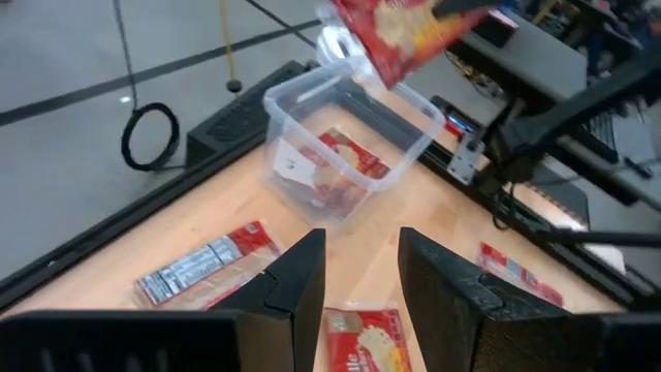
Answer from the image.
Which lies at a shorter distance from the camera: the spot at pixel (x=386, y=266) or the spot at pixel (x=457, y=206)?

The spot at pixel (x=386, y=266) is nearer the lens.

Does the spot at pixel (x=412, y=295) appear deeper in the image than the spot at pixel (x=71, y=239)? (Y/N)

N

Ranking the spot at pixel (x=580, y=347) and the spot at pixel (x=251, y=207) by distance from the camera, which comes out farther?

That's the spot at pixel (x=251, y=207).

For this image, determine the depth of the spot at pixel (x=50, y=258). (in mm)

About 328mm from the camera.

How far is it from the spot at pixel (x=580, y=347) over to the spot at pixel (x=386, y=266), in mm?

That's roughly 465mm.

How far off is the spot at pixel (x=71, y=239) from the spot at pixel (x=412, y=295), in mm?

Looks like 390mm.

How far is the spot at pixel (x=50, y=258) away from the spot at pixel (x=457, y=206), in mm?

Roughly 603mm.

